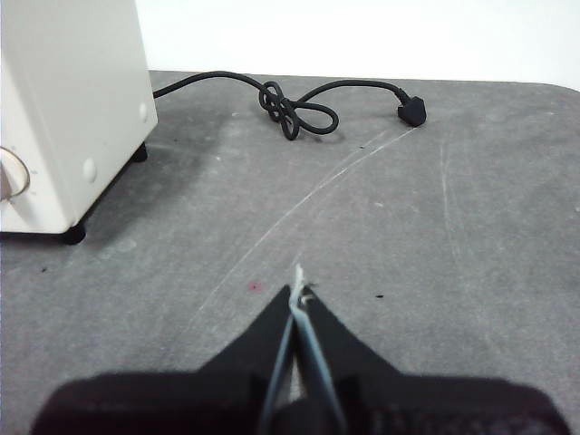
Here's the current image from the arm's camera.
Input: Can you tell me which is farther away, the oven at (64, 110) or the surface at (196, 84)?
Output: surface at (196, 84)
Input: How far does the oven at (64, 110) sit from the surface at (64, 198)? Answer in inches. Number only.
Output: 2.4
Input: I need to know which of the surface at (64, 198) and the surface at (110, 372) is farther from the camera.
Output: surface at (64, 198)
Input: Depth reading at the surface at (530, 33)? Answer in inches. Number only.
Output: 25.3
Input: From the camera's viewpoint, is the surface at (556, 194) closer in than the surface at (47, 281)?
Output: no
